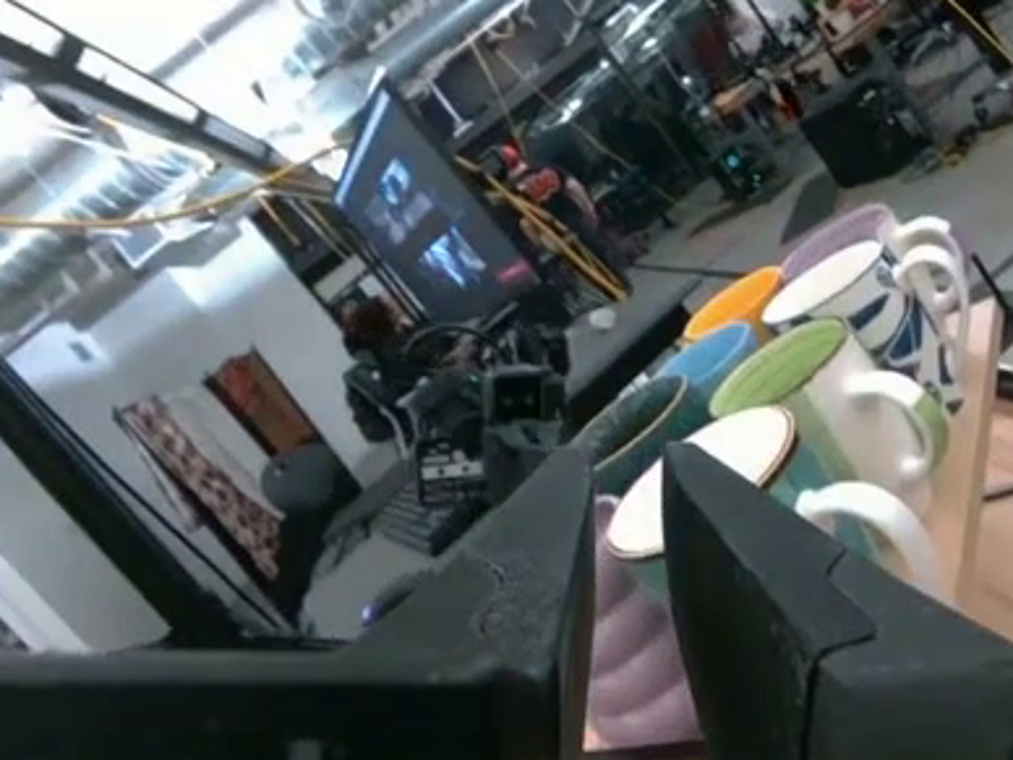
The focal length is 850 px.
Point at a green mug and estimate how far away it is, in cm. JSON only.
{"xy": [870, 416], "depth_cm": 41.0}
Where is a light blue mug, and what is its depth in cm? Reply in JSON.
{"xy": [721, 340], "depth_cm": 60.5}
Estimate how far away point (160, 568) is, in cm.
78.9
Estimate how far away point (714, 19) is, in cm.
494.0
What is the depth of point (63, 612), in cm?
418.6
